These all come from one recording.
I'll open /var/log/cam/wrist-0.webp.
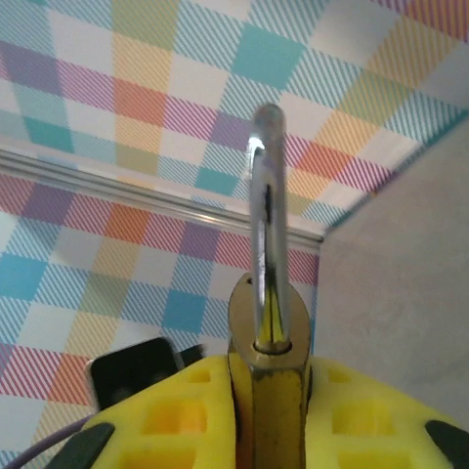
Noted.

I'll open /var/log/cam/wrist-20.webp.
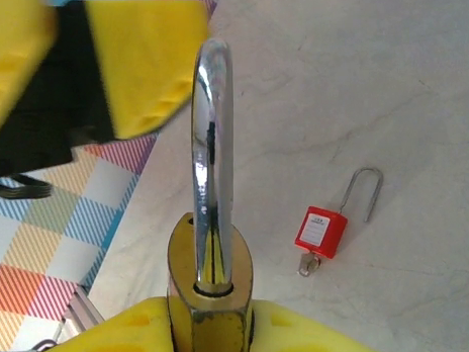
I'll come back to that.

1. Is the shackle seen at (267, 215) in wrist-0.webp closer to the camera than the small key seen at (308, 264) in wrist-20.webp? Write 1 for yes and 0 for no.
1
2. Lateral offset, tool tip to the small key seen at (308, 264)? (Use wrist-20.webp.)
Right by 10.8 centimetres.
